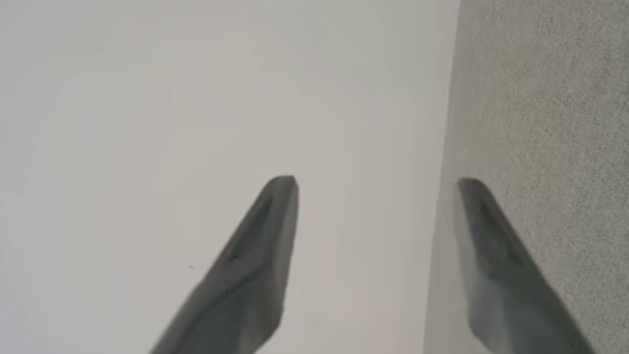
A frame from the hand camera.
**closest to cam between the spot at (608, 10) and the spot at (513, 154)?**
the spot at (608, 10)

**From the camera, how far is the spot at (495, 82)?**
11.8 inches

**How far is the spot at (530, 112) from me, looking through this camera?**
9.7 inches

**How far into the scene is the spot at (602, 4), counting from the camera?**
6.7 inches

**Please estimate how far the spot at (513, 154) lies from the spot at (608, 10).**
4.7 inches

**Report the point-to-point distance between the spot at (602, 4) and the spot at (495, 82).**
5.1 inches

